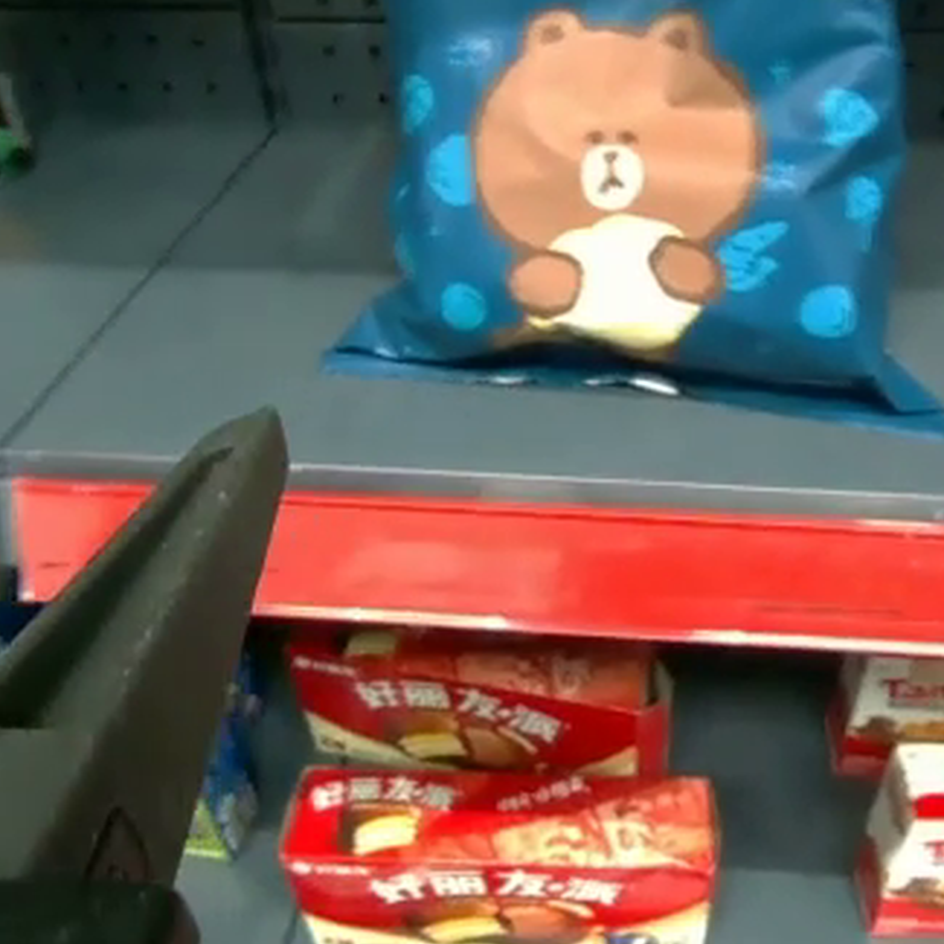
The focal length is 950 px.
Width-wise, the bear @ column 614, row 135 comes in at 8.5 centimetres.
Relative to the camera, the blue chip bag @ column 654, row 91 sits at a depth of 28.1 centimetres.
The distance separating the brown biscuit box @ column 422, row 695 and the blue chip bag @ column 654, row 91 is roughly 45.0 centimetres.
